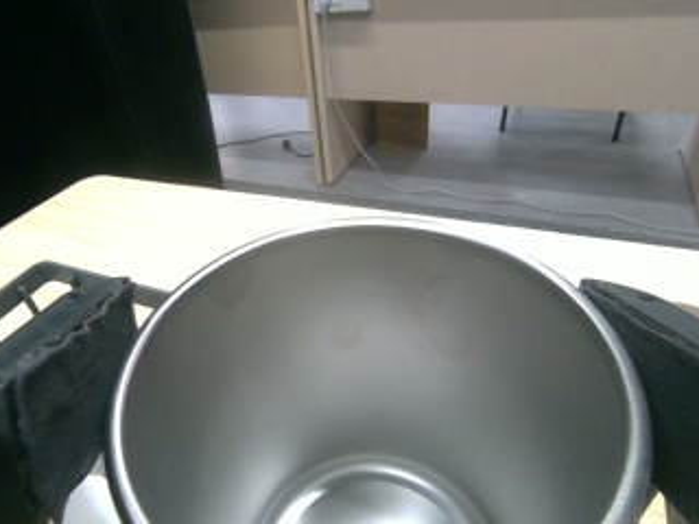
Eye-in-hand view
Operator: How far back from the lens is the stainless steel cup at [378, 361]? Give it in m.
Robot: 0.110 meters
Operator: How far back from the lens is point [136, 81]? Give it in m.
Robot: 1.293 meters
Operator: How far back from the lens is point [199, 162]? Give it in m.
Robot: 1.527 meters
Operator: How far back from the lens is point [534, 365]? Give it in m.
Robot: 0.091 meters
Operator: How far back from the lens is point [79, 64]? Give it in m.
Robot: 1.154 meters
